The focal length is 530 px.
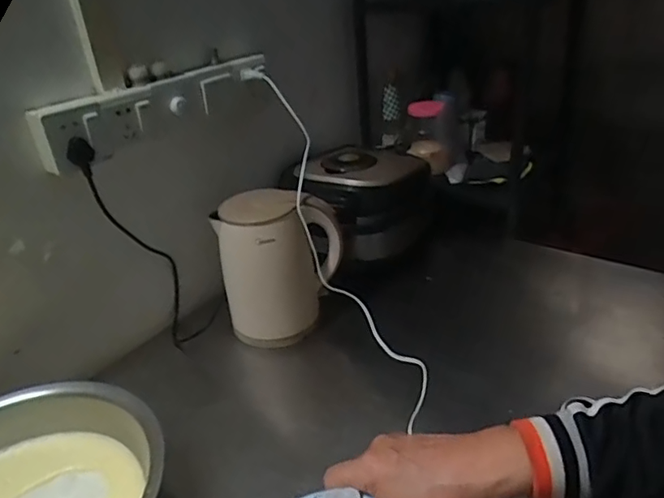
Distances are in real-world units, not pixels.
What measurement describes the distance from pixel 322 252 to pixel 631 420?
69.3 centimetres

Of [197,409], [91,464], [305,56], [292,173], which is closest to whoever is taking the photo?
[91,464]

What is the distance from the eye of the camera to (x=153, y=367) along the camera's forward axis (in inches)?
34.97

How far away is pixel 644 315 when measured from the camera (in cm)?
91.9

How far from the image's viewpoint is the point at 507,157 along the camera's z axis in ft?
4.34

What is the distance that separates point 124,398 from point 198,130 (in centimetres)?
44.5

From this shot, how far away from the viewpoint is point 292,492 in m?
0.69

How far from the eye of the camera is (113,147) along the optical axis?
767 mm

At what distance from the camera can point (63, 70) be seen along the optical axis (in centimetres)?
72.4

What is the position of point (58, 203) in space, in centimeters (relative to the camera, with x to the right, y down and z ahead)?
(-38.2, -6.4, 74.0)

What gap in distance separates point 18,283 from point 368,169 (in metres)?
0.60

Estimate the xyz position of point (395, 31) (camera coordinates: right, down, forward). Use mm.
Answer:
(147, -503, 1223)

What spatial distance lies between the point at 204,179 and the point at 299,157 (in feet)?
0.56

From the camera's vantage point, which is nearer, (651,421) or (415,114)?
(651,421)

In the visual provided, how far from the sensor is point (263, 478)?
695mm

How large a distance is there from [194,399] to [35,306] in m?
0.27

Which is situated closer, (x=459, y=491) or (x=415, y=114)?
(x=459, y=491)

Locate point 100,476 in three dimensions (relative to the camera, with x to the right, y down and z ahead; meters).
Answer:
(-0.288, 0.283, 0.658)

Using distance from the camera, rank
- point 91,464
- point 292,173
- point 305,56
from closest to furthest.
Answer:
point 91,464, point 292,173, point 305,56

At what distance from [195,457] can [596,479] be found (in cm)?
55.5

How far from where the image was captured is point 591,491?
35.1 centimetres

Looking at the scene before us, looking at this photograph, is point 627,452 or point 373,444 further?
point 373,444

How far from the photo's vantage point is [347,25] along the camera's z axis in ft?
3.73
